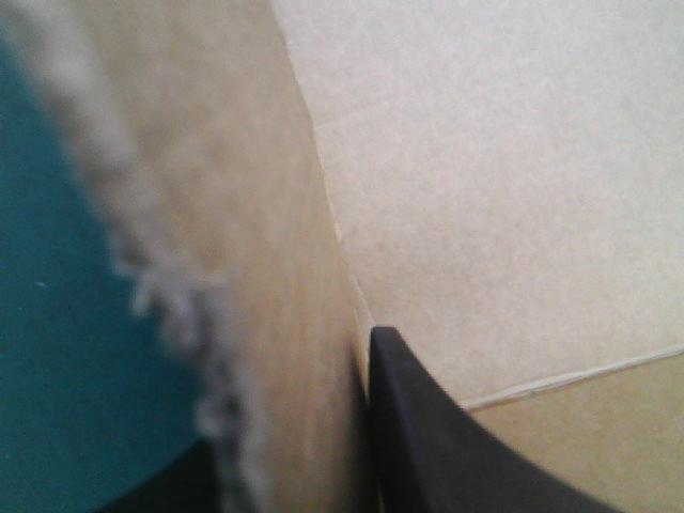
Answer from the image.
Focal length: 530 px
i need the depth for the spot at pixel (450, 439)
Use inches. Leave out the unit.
2.9
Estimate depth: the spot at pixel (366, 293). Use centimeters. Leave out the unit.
15.1
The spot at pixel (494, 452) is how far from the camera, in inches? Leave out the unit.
2.8
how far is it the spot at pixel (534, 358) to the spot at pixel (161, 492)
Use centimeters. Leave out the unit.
12.0
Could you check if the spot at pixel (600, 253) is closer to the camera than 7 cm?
nope
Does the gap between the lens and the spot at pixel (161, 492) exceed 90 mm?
nope
